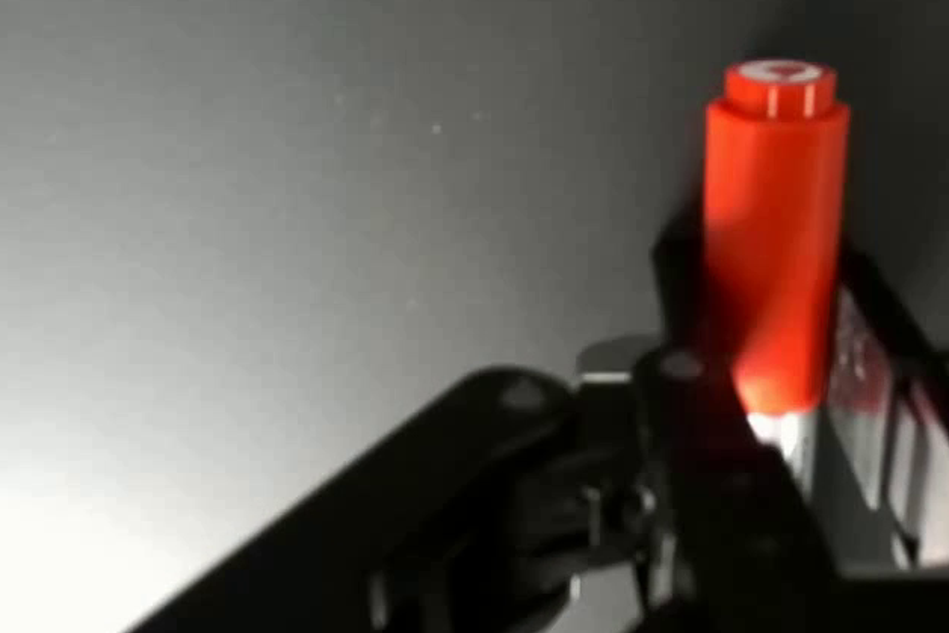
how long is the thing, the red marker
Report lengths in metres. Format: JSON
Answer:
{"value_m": 0.051}
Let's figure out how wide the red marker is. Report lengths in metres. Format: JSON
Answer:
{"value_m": 0.019}
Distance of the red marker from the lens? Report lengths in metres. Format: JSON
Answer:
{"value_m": 0.147}
